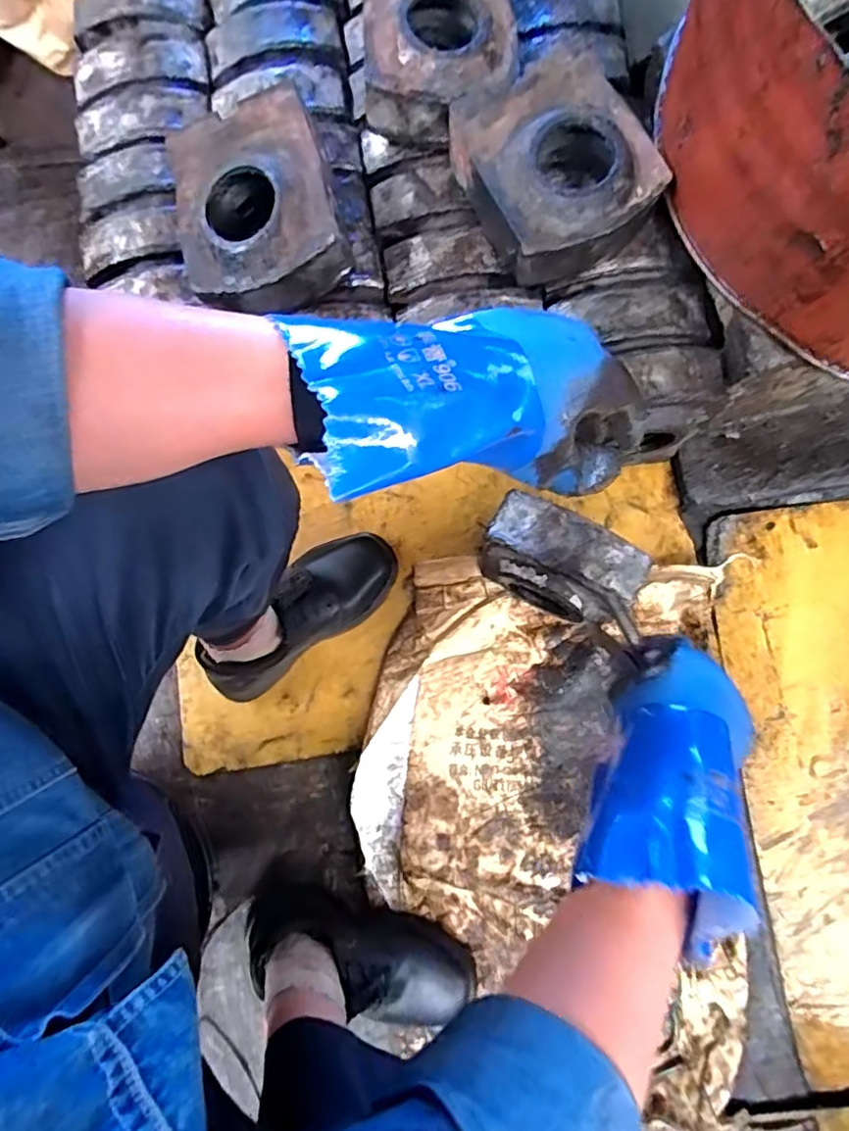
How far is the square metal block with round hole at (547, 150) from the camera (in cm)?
58.3
